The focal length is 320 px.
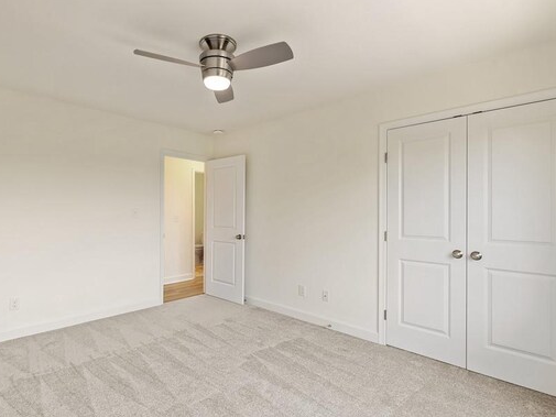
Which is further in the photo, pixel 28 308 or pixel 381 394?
pixel 28 308

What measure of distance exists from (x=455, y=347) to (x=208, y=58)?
9.63ft

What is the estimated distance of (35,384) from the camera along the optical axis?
2.16 m

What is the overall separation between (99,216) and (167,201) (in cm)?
189

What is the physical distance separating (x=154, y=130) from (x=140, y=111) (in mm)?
484

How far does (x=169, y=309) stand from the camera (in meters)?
3.99

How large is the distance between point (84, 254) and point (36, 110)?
5.23 feet

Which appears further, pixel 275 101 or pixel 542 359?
pixel 275 101

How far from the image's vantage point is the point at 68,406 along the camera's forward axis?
6.37 ft

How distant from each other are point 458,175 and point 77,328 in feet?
12.9

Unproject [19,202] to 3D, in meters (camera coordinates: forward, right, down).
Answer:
(2.98, -2.56, -0.05)

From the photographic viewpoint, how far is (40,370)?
236 cm

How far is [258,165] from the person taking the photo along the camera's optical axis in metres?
4.33

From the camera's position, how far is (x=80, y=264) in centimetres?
345

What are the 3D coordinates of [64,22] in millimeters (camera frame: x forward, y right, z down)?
(1936, -1347, -1170)

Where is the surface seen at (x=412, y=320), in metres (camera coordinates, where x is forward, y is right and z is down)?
(3.03, 1.19, 1.01)

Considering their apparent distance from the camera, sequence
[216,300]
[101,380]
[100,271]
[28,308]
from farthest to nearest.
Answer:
[216,300]
[100,271]
[28,308]
[101,380]

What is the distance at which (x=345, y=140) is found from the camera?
3467 mm

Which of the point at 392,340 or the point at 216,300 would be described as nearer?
the point at 392,340

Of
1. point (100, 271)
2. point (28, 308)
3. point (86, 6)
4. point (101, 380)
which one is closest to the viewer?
point (86, 6)

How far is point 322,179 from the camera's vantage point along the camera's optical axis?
3649 mm

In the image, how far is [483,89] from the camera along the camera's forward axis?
2.69m

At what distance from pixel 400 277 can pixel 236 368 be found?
1681 millimetres
